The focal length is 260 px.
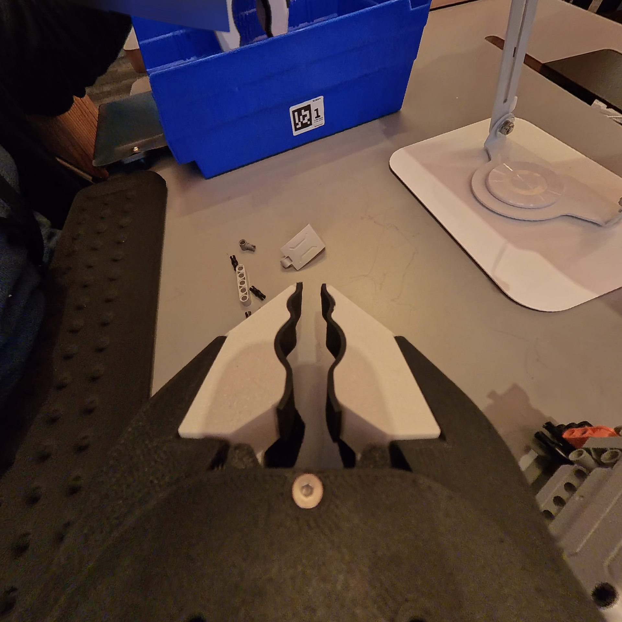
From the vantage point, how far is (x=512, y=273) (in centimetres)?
20.4

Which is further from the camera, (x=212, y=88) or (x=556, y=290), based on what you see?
(x=212, y=88)

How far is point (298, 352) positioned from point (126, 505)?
0.147 m

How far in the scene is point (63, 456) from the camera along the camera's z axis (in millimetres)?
157

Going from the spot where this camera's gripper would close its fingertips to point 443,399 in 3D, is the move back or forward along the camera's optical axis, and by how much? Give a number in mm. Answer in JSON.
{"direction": "back", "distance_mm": 80}

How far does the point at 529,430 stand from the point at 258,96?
1.153ft

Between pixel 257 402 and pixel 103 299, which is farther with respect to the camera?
pixel 103 299

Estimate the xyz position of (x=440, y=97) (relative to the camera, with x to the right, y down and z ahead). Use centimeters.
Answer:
(17.0, -28.1, 34.3)

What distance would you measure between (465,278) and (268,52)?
0.260 meters

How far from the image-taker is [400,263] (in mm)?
224

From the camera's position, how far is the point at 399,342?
9.2cm

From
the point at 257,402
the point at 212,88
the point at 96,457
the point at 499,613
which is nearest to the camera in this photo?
the point at 499,613

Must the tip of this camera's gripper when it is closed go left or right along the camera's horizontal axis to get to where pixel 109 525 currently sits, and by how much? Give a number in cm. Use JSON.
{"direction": "left", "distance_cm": 3.7}

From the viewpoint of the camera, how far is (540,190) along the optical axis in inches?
9.11

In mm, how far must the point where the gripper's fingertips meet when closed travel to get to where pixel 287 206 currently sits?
155

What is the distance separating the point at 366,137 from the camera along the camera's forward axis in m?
0.316

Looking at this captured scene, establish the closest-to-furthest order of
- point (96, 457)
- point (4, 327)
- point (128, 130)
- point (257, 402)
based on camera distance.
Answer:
point (257, 402) → point (96, 457) → point (4, 327) → point (128, 130)

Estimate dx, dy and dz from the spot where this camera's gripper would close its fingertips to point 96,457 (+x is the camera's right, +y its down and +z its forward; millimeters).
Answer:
(-128, 102, 3)

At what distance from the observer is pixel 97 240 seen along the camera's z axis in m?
0.247

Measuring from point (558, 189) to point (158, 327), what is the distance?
1.198 ft

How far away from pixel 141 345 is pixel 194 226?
136 millimetres

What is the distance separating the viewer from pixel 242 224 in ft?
0.878

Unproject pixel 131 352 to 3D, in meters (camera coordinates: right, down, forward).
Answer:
(-0.132, 0.031, 0.192)

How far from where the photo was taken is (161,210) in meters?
0.280

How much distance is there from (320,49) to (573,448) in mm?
357

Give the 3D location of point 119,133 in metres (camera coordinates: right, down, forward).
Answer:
(-0.251, -0.233, 0.343)

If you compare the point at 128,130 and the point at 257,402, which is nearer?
the point at 257,402
